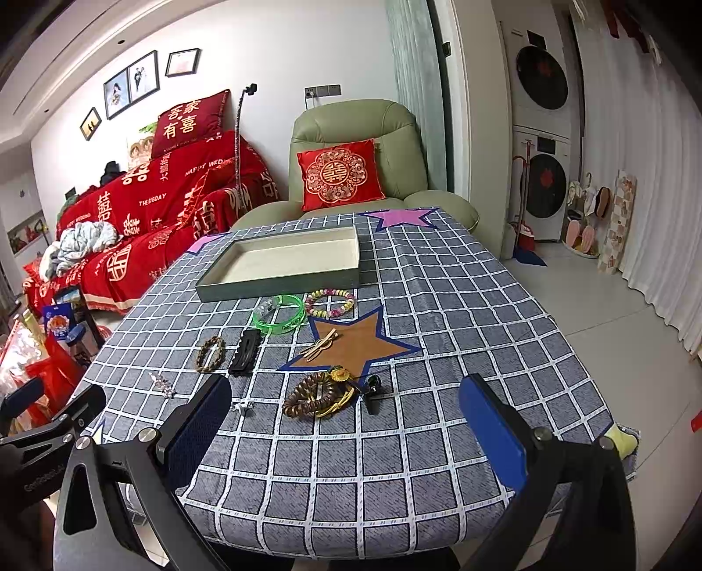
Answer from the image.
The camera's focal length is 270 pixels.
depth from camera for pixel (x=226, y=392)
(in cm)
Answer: The camera is 10 centimeters from pixel (x=226, y=392).
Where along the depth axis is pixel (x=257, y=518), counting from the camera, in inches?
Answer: Maybe 6 inches.
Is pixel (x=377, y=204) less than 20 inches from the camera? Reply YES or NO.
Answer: NO
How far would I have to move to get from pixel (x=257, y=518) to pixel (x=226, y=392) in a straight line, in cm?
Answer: approx 15 centimeters
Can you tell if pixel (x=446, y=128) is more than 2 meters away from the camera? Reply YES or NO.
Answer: NO
